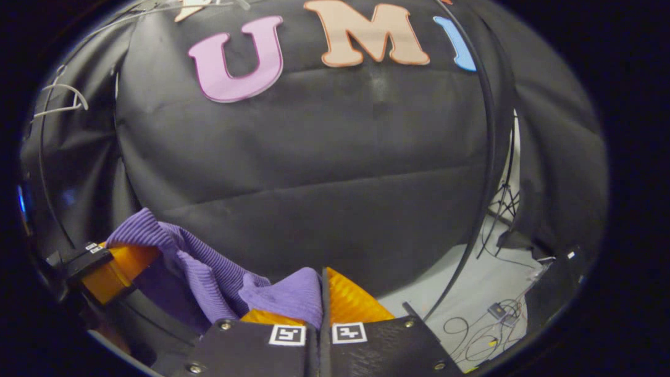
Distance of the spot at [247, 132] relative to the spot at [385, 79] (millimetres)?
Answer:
About 397 millimetres.
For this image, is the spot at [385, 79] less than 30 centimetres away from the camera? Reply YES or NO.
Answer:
NO.
